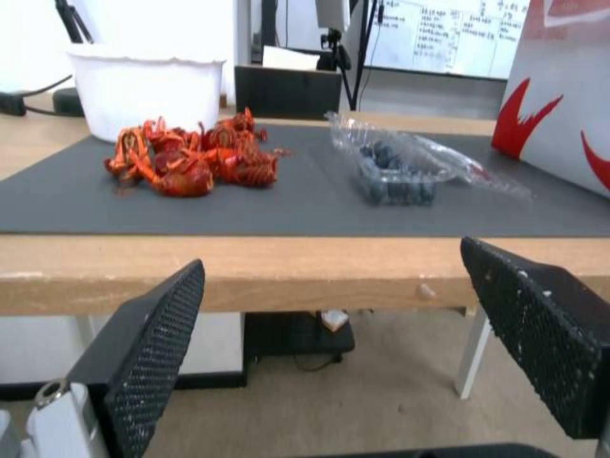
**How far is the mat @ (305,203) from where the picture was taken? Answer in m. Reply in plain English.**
The mat @ (305,203) sits about 0.312 metres away.

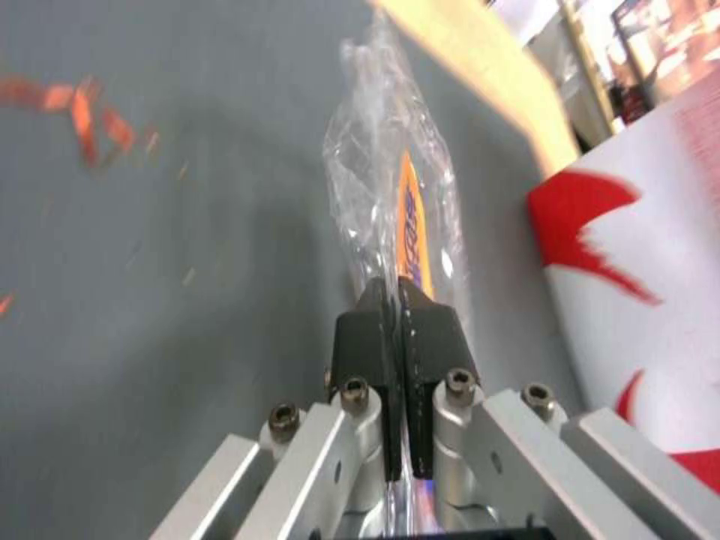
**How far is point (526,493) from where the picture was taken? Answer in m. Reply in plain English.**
Point (526,493) sits about 0.068 metres away.

